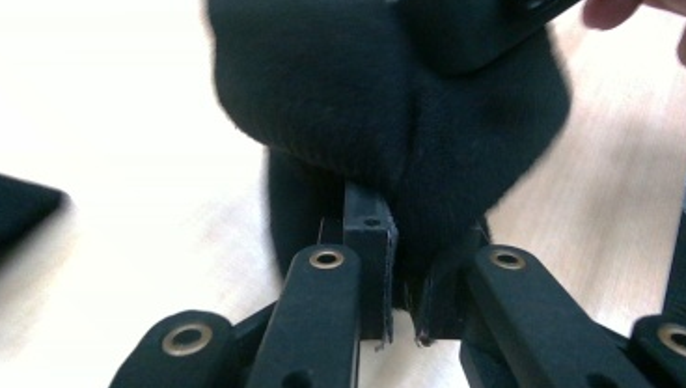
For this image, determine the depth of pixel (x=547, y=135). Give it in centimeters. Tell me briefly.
The estimated depth of pixel (x=547, y=135) from the camera is 9.3 cm.
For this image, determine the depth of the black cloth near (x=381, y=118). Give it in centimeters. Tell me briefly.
The estimated depth of the black cloth near (x=381, y=118) from the camera is 9.3 cm.
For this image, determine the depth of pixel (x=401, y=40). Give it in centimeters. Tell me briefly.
The estimated depth of pixel (x=401, y=40) from the camera is 9.1 cm.
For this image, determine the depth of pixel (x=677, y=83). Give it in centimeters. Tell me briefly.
The estimated depth of pixel (x=677, y=83) from the camera is 25.8 cm.
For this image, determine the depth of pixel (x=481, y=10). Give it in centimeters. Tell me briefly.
The estimated depth of pixel (x=481, y=10) from the camera is 8.3 cm.
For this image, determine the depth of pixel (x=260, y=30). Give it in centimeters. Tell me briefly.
The estimated depth of pixel (x=260, y=30) from the camera is 9.5 cm.
